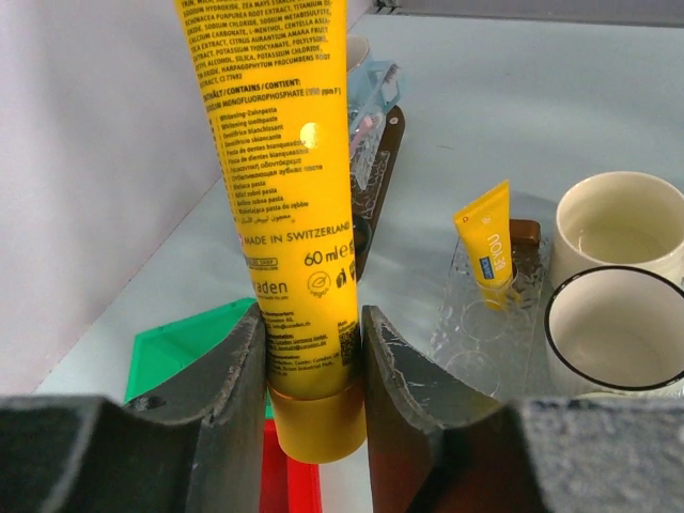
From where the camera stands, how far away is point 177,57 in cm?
62.1

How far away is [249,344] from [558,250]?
0.337 metres

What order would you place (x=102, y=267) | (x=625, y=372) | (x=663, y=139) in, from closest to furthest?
(x=625, y=372)
(x=663, y=139)
(x=102, y=267)

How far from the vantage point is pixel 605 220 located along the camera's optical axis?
40.1 centimetres

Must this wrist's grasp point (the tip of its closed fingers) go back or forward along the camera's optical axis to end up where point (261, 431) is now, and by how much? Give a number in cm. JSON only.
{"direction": "back", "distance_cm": 5.3}

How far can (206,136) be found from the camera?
69.3cm

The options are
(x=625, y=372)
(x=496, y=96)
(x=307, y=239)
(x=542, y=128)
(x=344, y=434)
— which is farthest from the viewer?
(x=496, y=96)

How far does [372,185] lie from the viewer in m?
0.547

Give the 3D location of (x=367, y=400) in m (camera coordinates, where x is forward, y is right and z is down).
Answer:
(0.129, 0.007, 0.040)

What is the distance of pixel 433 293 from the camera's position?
0.478 m

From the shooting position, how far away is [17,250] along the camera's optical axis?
55.7 centimetres

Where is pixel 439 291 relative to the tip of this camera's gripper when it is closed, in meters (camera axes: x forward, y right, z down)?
(0.328, 0.106, 0.016)

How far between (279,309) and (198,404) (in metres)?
0.055

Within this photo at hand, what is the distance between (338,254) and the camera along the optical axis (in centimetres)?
12.2

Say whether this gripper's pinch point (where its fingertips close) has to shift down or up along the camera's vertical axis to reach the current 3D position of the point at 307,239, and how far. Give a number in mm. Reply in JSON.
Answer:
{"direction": "up", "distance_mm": 23}

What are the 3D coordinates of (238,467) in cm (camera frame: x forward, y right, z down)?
(7.4, -1.7, 3.5)

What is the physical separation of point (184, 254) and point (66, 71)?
27.3 centimetres

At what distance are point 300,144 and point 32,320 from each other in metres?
0.645

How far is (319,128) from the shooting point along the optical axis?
0.109m

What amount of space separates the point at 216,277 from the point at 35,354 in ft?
0.904

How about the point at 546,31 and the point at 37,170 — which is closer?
the point at 37,170

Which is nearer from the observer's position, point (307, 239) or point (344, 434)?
point (307, 239)

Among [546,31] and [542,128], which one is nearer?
[542,128]

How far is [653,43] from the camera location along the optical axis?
0.548 metres

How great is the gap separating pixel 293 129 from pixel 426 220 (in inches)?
17.23

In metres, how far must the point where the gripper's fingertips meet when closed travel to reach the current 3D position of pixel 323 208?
0.046

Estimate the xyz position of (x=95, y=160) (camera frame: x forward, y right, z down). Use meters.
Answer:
(0.590, -0.324, -0.126)
